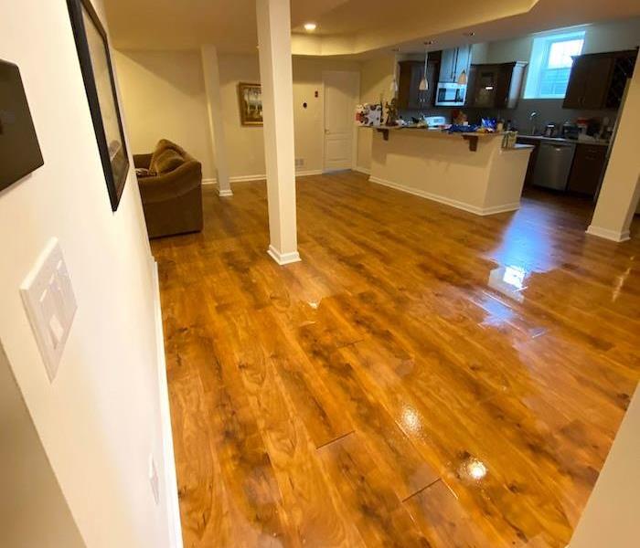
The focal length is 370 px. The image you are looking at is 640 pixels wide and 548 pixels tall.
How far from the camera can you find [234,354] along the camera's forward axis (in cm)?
229

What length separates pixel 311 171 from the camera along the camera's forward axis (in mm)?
7973

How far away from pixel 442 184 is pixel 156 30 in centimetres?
422

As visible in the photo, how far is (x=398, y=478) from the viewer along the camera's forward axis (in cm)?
153

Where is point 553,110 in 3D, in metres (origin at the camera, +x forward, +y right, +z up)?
(6.76, 4.27, 3.00)

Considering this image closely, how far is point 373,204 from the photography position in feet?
18.3

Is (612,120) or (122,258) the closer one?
(122,258)

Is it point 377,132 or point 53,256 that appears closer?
point 53,256

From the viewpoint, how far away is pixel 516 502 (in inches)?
56.6

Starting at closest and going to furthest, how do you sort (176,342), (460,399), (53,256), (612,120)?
(53,256), (460,399), (176,342), (612,120)

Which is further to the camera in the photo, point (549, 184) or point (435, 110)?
point (435, 110)

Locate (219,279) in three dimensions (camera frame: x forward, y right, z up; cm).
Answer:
(324, -88, -5)

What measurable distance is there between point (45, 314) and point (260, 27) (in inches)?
127

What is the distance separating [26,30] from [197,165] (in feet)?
12.2

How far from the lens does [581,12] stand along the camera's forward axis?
3617mm

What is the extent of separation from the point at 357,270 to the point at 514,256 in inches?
64.1

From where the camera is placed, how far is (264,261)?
3621 millimetres

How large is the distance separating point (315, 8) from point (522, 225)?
340 centimetres

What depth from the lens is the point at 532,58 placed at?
6.93 m

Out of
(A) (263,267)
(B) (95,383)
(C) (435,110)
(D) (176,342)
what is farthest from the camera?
(C) (435,110)

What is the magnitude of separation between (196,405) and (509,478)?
58.2 inches

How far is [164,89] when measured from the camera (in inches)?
245

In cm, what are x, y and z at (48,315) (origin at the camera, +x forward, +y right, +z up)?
(44, -33, -5)
